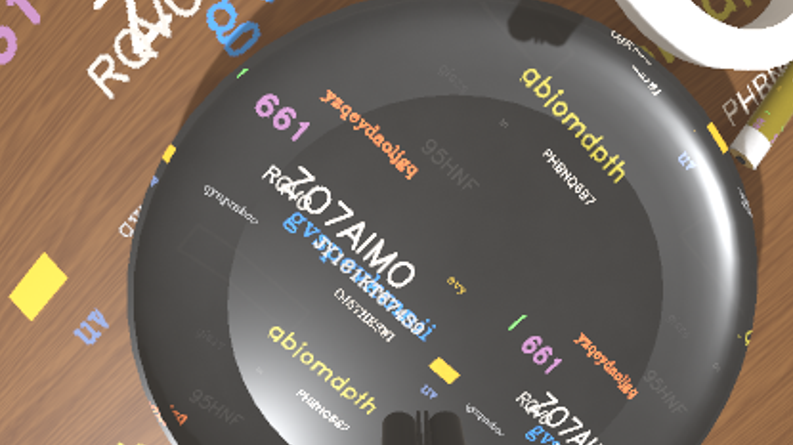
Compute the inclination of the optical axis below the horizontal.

75°

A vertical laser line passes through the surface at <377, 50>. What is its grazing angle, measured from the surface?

65°

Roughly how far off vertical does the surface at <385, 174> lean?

90°

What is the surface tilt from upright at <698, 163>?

58°

